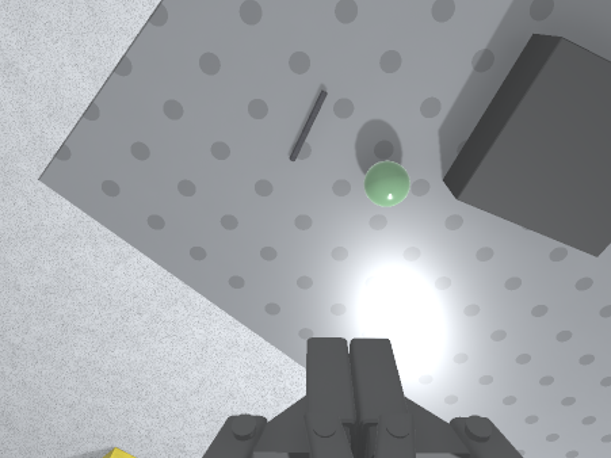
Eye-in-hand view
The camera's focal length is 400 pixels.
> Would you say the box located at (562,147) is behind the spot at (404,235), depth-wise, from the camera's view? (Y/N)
N
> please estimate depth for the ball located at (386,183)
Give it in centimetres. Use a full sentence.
In camera coordinates, the ball located at (386,183) has a depth of 32.4 centimetres.
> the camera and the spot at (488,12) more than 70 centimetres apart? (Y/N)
N
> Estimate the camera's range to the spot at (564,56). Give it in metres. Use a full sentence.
From the viewpoint of this photo, the spot at (564,56) is 0.268 metres away.
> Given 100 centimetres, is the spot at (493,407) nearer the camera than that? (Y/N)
Y
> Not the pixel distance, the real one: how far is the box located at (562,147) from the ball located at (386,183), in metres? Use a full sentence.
The straight-line distance between the box located at (562,147) and the ball located at (386,183) is 0.134 metres.
